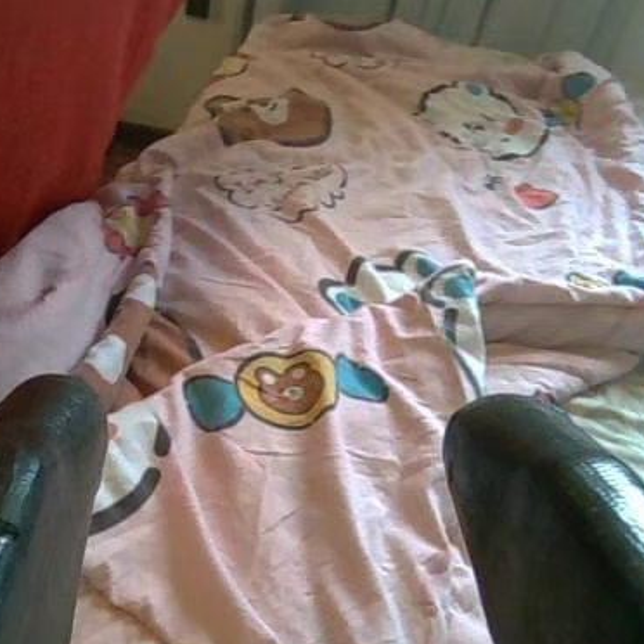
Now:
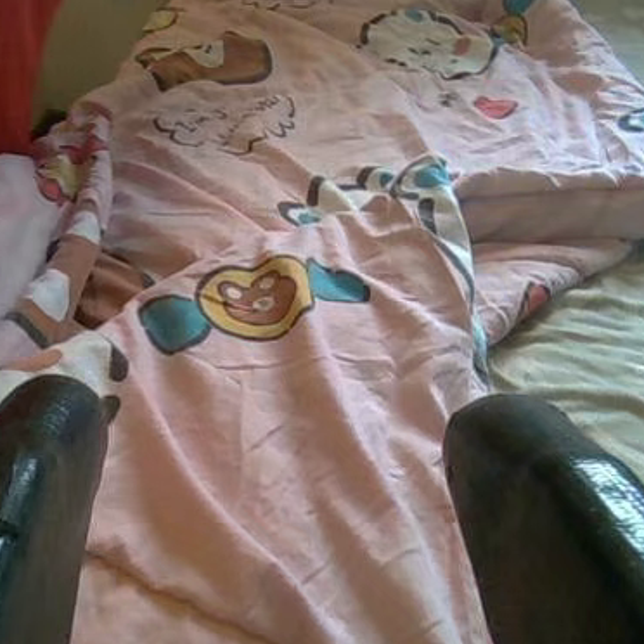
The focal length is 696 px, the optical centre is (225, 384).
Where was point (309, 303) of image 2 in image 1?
[332, 401]
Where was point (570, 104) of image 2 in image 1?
[609, 199]
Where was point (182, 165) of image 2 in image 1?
[236, 229]
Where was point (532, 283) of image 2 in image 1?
[539, 390]
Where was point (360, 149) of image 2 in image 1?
[403, 229]
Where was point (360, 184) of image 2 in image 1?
[398, 266]
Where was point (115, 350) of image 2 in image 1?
[160, 426]
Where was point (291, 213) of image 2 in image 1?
[330, 292]
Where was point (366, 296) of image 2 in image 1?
[384, 396]
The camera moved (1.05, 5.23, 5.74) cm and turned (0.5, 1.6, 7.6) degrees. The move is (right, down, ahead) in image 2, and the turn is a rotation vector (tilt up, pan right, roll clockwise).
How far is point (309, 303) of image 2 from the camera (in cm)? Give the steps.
Same point in image 1: (332, 401)
Lens distortion: small
With the camera's turn undone = (332, 401) rotated by (-0.5, -1.6, -7.6) degrees = (314, 394)
Shift in y = 394 - 303 = 91 px
Pixels from centre = 394 - 384 = 10 px
Depth = (focal length * move down - pixels from centre * move ahead) / shift = (696 * 5.23 - 10 * 5.74) / 91 = (3640.08 - 57.4) / 91 = 3582.68 / 91 = 39.4 cm
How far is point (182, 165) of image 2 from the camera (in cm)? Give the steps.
Same point in image 1: (236, 229)
Lens distortion: small
With the camera's turn undone = (236, 229) rotated by (-0.5, -1.6, -7.6) degrees = (196, 236)
Shift in y = 236 - 165 = 71 px
Pixels from centre = 236 - 384 = -148 px
Depth = (focal length * move down - pixels from centre * move ahead) / shift = (696 * 5.23 - (-148) * 5.74) / 71 = (3640.08 - (-849.52)) / 71 = 4489.6 / 71 = 63.2 cm
